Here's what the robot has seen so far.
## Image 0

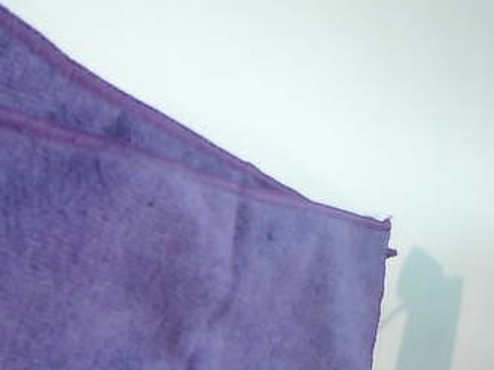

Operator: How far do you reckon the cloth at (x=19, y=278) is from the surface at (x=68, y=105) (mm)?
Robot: 44
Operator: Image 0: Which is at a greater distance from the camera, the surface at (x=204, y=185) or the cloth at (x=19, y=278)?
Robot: surface at (x=204, y=185)
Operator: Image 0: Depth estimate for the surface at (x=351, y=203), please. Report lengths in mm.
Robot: 319
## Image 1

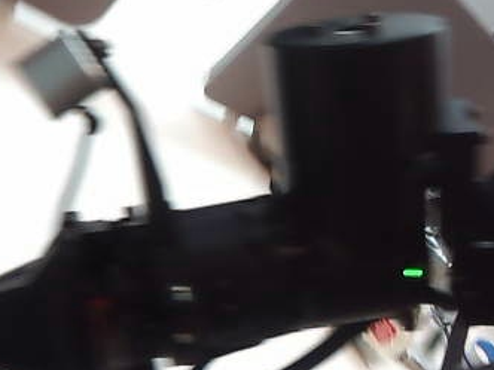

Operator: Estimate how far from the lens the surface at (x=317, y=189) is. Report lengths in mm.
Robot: 251
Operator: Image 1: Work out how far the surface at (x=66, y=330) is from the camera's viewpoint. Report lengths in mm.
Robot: 240
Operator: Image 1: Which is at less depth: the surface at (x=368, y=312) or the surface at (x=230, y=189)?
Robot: surface at (x=368, y=312)
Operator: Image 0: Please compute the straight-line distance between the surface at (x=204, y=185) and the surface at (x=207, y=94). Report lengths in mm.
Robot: 34
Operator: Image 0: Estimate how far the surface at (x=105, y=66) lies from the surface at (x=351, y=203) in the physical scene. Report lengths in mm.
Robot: 167
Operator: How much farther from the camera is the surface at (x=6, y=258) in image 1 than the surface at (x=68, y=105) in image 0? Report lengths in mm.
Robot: 356
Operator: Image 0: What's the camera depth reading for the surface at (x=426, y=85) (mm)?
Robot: 373
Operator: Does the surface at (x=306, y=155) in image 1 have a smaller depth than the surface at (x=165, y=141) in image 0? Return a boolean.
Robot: False
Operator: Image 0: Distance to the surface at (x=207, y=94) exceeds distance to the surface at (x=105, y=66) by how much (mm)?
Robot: 39
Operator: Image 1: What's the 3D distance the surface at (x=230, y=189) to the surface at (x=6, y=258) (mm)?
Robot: 425
